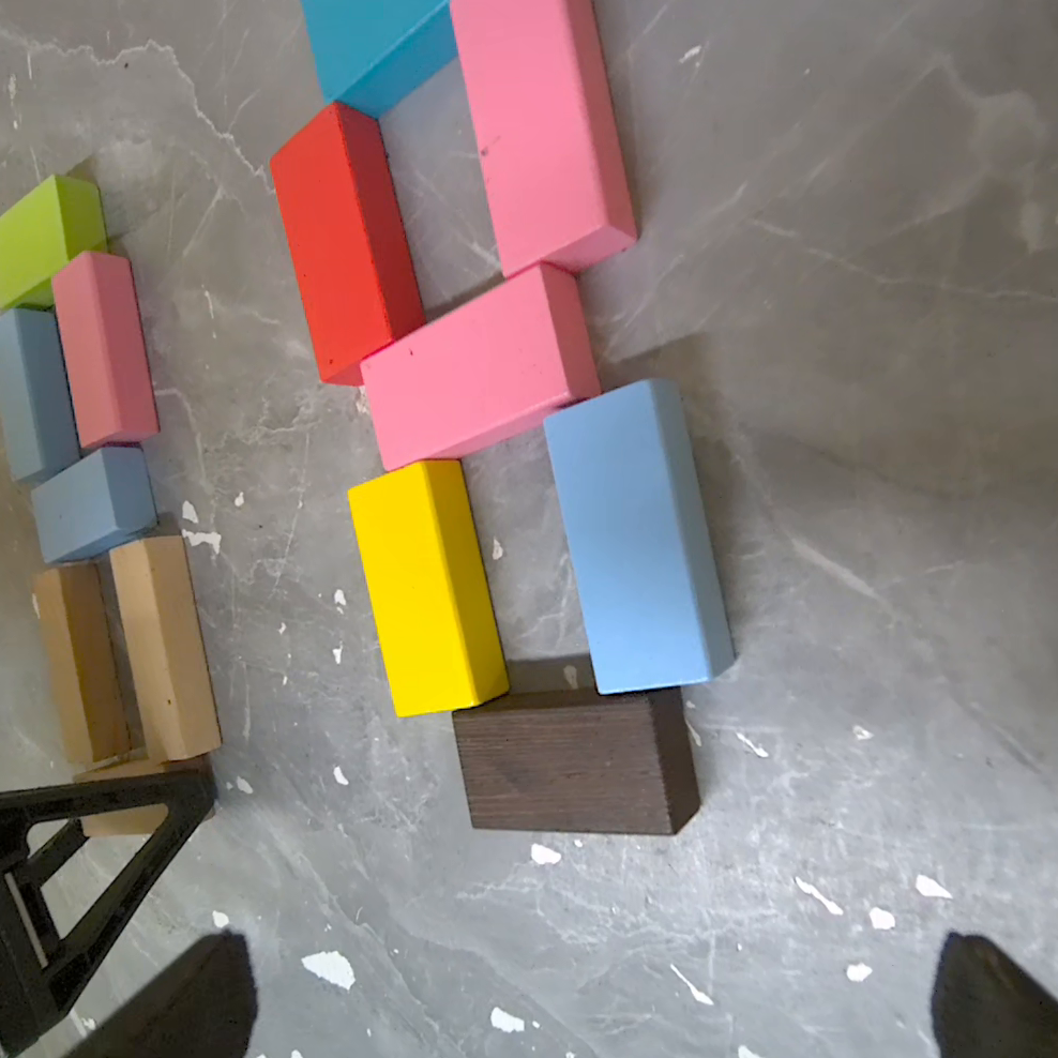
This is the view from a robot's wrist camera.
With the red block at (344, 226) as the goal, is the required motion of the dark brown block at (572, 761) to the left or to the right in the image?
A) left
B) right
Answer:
A
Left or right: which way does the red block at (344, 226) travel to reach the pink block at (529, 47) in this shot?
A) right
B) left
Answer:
A
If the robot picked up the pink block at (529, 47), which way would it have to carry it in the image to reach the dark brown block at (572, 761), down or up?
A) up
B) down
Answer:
B
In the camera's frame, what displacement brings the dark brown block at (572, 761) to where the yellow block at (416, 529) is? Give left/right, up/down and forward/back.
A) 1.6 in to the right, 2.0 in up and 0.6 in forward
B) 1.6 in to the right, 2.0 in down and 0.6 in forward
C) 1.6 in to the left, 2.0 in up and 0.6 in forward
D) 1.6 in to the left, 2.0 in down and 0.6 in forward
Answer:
C
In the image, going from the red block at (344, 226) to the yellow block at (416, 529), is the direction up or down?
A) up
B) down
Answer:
B
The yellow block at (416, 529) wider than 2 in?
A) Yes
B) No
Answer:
B
